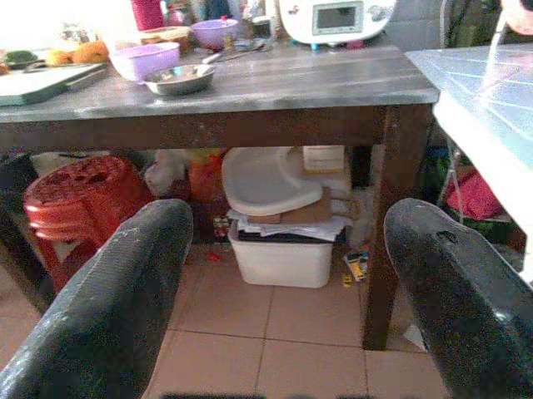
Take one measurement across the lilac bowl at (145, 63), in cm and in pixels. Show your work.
Actual span ≈ 12.1 cm
Endpoints: (115, 67), (177, 59)
Apparent span = √((177 - 115)² + (67 - 59)²) = 63 px
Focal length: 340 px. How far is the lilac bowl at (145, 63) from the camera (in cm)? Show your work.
Depth = focal length · actual span / apparent span = 340 · 12.1 / 63 = 65.3 cm
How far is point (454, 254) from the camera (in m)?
0.070
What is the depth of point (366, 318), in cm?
83.2
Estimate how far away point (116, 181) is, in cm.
89.7
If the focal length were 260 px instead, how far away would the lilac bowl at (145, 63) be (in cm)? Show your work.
Depth = focal length · actual span / apparent span = 260 · 12.1 / 63 = 49.9 cm
